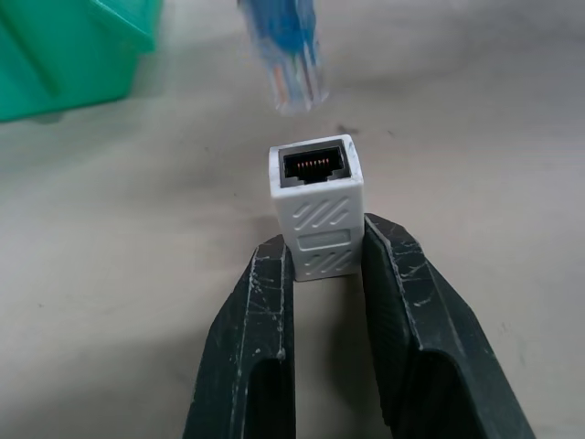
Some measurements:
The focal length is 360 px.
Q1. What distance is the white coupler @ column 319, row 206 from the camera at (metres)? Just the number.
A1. 0.082

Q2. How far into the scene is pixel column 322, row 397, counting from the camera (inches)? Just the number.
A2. 3.0

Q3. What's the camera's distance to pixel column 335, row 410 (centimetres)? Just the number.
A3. 7.5

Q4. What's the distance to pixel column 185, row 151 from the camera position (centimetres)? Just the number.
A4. 13.6

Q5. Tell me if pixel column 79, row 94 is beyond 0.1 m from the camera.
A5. Yes

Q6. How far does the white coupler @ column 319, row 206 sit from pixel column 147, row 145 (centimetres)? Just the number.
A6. 9.2

